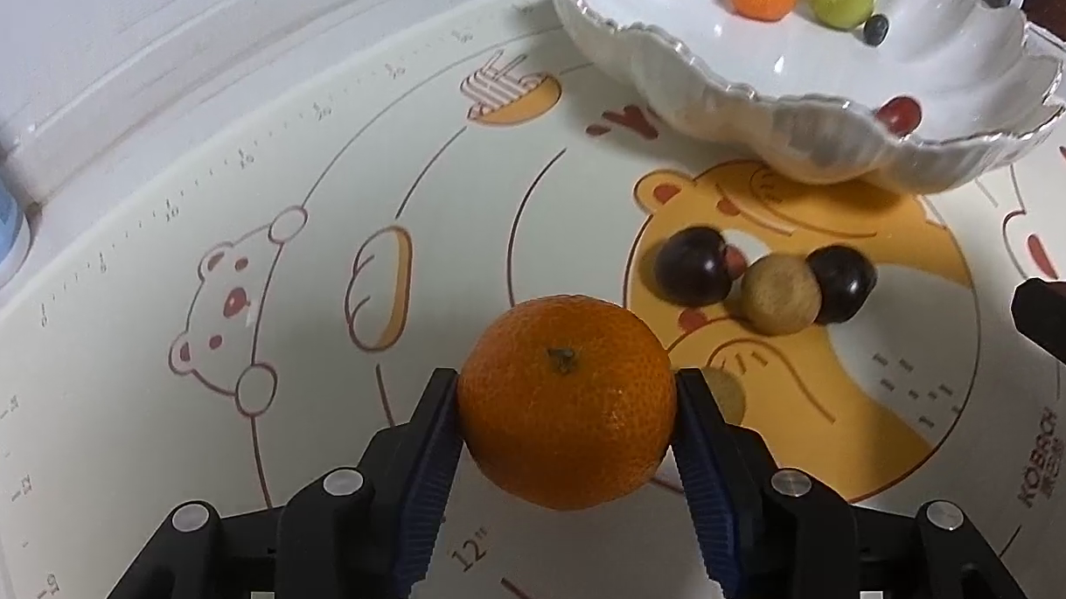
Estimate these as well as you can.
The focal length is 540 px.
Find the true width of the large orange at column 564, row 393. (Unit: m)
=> 0.042 meters
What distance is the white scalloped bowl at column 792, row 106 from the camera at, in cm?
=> 14.9 centimeters
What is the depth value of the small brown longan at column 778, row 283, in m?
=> 0.160 meters
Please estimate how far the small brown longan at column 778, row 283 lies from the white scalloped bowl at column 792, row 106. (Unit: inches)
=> 2.2 inches
